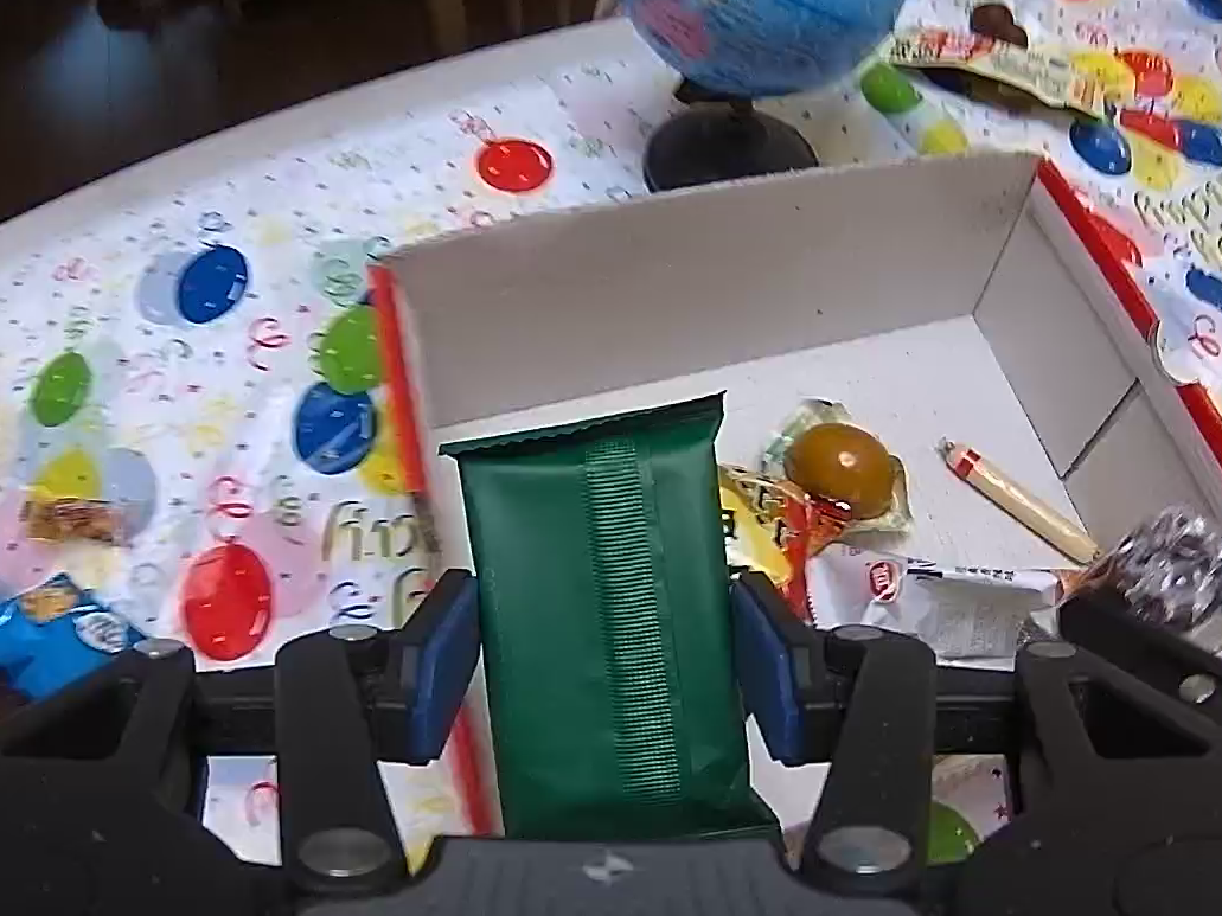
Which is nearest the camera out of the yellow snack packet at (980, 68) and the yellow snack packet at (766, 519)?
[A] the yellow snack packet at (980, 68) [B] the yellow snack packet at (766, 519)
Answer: B
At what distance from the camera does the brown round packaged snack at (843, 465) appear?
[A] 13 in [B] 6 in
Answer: A
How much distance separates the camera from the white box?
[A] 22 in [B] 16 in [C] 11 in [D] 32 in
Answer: B
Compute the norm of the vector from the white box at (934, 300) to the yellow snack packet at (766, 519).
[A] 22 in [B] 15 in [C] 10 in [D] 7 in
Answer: D
